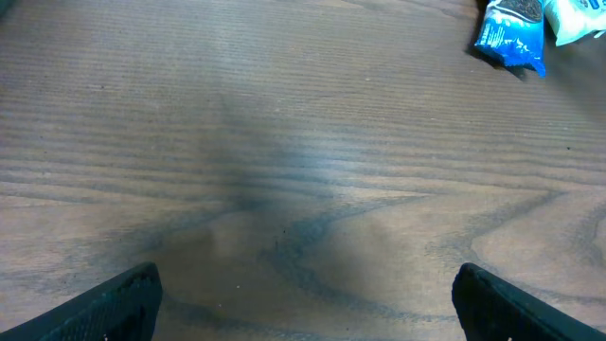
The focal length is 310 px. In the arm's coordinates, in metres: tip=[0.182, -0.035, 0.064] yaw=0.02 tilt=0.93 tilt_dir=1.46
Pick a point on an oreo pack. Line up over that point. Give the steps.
Oreo pack: at (512, 38)
Where the gripper would land: (277, 299)
Error right in the image: about 0.191 m
Error up in the image: about 0.210 m
Image right, in the arm's axes = (cos(yaw), sin(yaw)) = (cos(0.02), sin(0.02)) = (1.000, 0.020)
Image up, in the arm's axes = (-sin(yaw), cos(yaw)) = (-0.020, 1.000)
Move = error right * image right + error up * image up = 0.191 * (1.000, 0.020) + 0.210 * (-0.020, 1.000) = (0.187, 0.214) m
Goal = tip + move = (0.182, -0.035) + (0.187, 0.214) = (0.369, 0.179) m
Length of the move = sqrt(0.187^2 + 0.214^2) = 0.284 m
Already lined up (within 0.02 m)? 0.284 >= 0.02, so no
